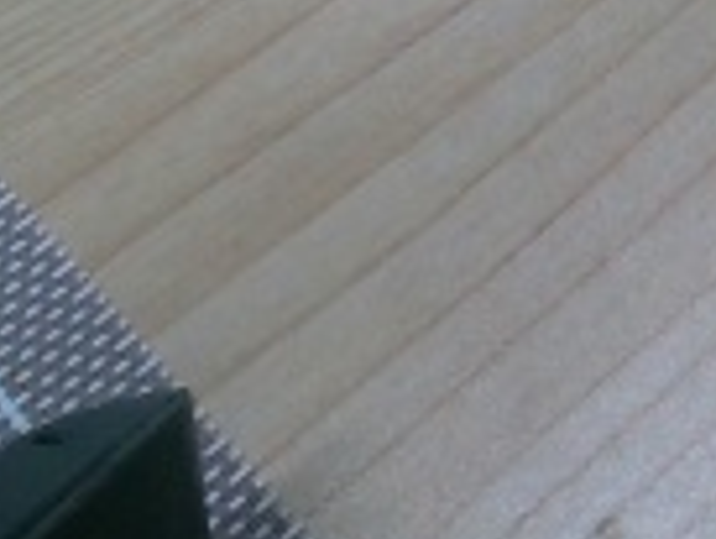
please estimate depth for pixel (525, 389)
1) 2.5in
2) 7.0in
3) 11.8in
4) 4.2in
4
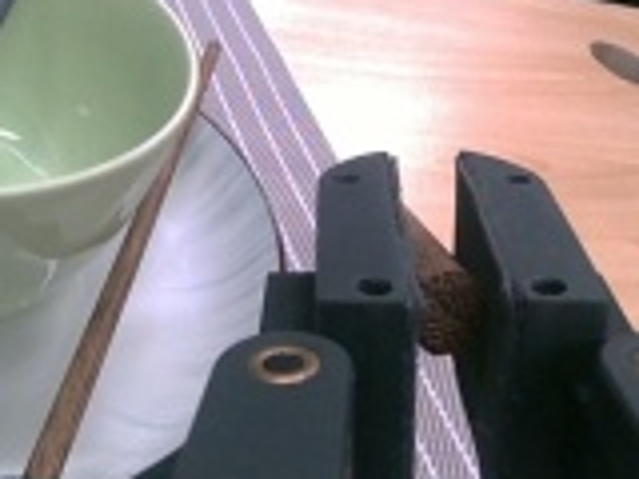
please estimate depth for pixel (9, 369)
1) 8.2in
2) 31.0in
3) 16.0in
1
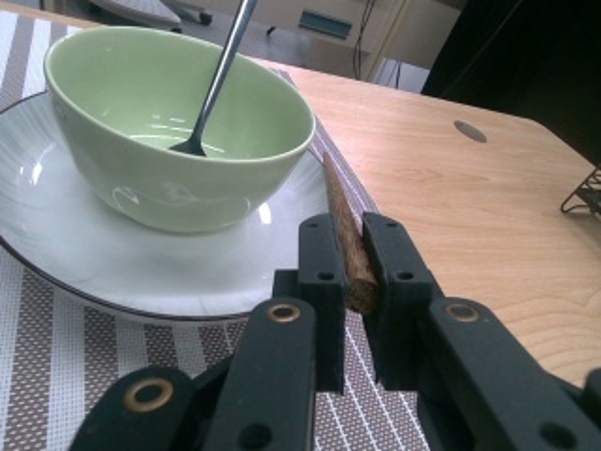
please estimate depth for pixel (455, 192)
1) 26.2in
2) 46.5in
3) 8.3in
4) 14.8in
4
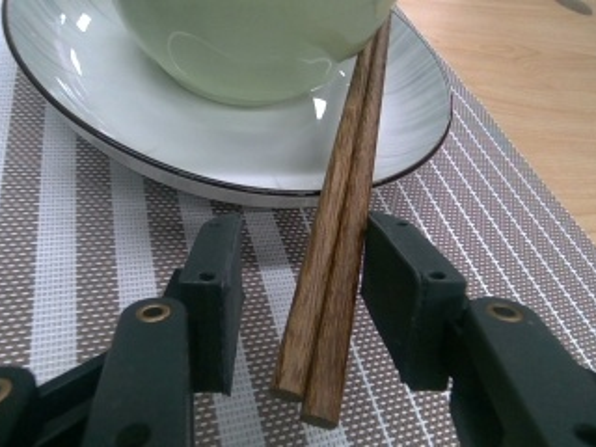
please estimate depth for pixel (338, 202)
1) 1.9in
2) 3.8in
2
